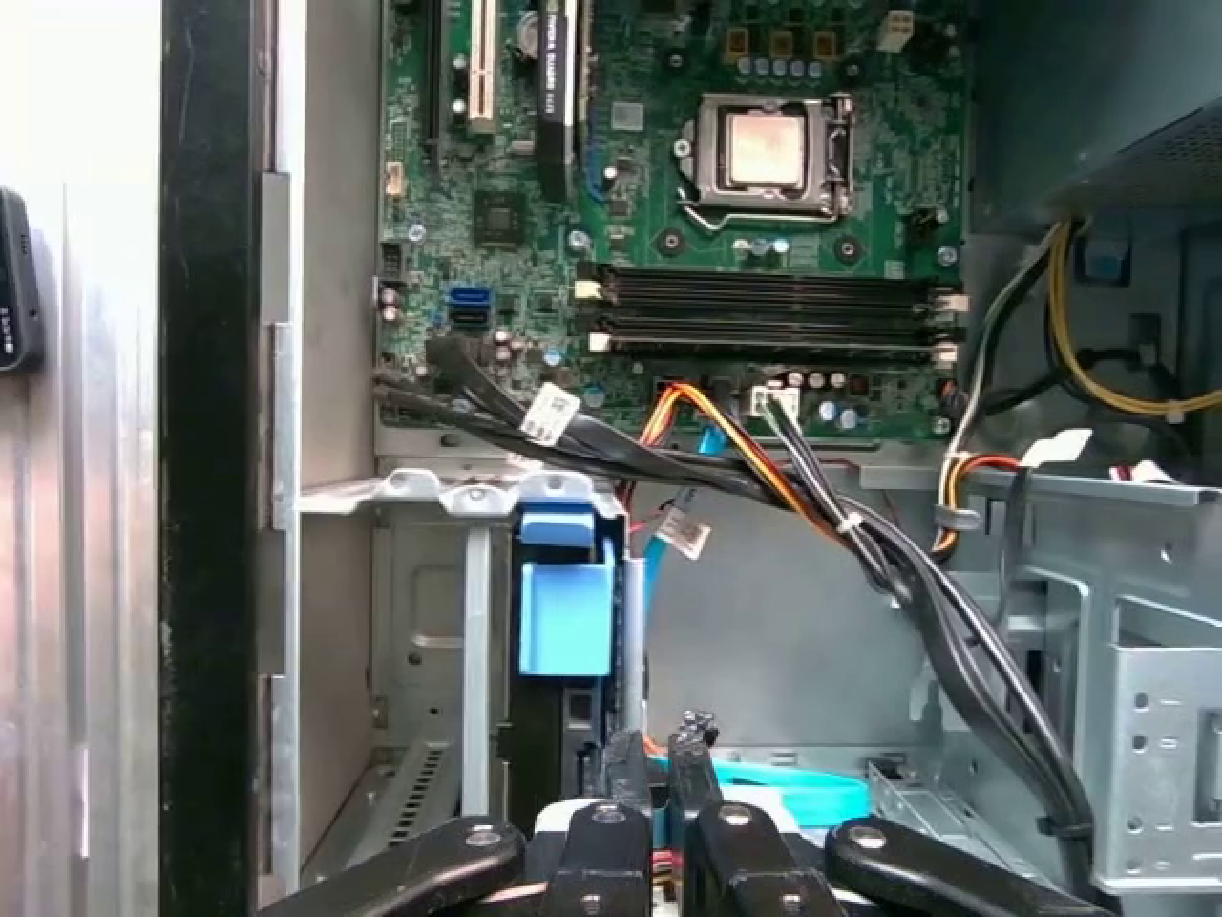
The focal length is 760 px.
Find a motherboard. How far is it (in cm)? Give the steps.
Position in the image: (642, 195)
Endpoints: (381, 210), (961, 221)
Apparent size = √((961 - 381)² + (221 - 210)²) = 580 px
True size ≈ 24.3 cm
Distance = focal length × true size / apparent size = 760 × 24.3 / 580 = 31.8 cm
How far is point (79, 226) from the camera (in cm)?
31.5
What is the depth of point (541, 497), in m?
0.17
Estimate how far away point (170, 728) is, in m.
0.15
